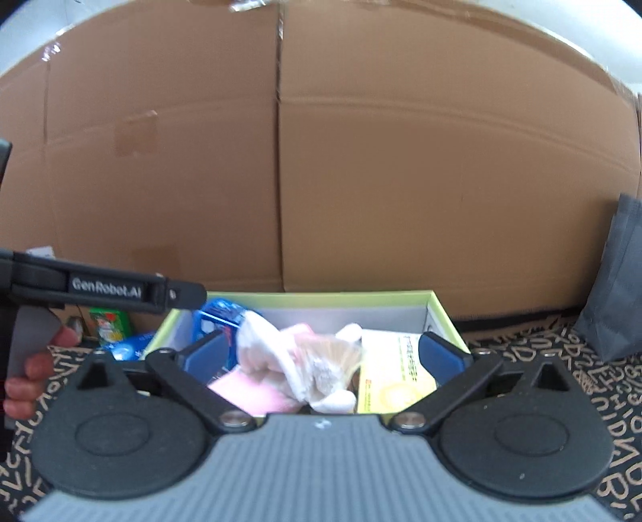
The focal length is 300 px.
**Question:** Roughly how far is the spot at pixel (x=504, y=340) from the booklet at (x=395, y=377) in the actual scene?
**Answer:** approximately 28.1 cm

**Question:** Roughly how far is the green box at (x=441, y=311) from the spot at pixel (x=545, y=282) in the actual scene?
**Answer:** approximately 27.2 cm

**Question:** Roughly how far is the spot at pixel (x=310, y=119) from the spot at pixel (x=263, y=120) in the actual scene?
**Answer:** approximately 5.2 cm

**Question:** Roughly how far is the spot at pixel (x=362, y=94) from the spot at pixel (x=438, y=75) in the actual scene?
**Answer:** approximately 10.0 cm

